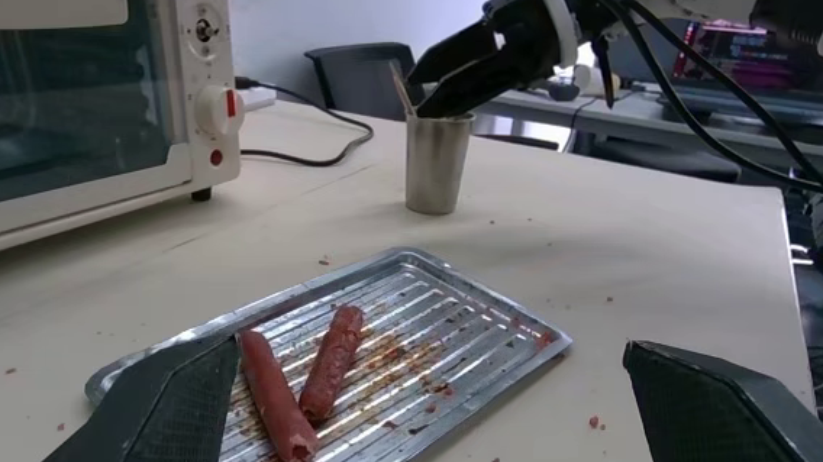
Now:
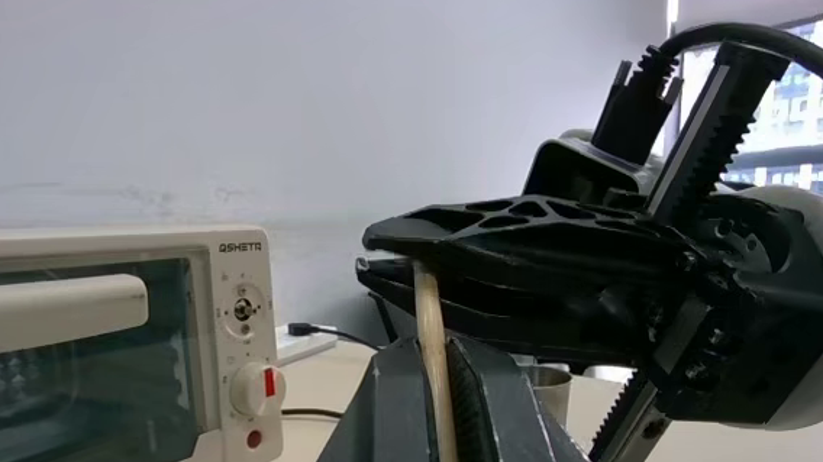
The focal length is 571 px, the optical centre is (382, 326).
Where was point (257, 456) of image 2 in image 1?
[218, 174]
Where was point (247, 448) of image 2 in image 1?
[210, 165]
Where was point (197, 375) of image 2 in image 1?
[165, 90]
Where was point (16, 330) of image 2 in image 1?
[17, 11]
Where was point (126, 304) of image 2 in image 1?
[108, 0]
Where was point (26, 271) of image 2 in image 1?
out of view
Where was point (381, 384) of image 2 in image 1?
on the gripper
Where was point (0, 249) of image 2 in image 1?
out of view
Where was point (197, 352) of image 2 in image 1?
[163, 67]
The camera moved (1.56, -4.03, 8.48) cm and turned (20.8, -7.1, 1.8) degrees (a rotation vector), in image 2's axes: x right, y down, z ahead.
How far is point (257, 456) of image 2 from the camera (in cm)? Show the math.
Match in image 1: (218, 174)
Lens distortion: small
Without the rotation = (218, 174) rotated by (-20.8, 7.1, -1.8) degrees = (295, 390)
Parallax in y = 390 − 456 = -66 px
Pixels from centre = 390 − 326 = 64 px
Depth = (focal length × move down − pixels from centre × move ahead) / parallax = (571 × (-4.03) − 64 × 8.48) / (-66) = (-2301.13 − 542.72) / (-66) = -2843.85 / (-66) = 43.1 cm
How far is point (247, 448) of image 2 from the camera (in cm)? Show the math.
Match in image 1: (210, 165)
Lens distortion: small
Without the rotation = (210, 165) rotated by (-20.8, 7.1, -1.8) degrees = (288, 382)
Parallax in y = 382 − 448 = -66 px
Pixels from centre = 382 − 326 = 56 px
Depth = (focal length × move down − pixels from centre × move ahead) / parallax = (571 × (-4.03) − 56 × 8.48) / (-66) = (-2301.13 − 474.88) / (-66) = -2776.01 / (-66) = 42.1 cm
